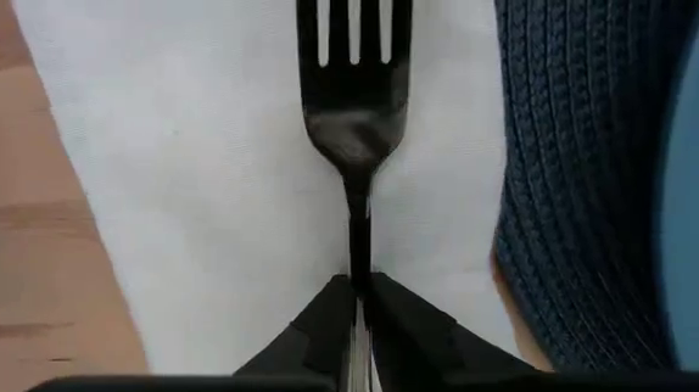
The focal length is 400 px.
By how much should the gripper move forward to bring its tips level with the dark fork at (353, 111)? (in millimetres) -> 9 mm
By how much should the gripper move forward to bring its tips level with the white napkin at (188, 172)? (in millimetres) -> 26 mm
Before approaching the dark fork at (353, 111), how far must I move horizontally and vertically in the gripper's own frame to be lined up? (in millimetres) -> 2 mm left and 48 mm up
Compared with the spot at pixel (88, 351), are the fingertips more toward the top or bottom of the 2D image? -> top
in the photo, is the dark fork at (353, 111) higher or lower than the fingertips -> higher
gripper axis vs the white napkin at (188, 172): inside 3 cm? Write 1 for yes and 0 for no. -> 0
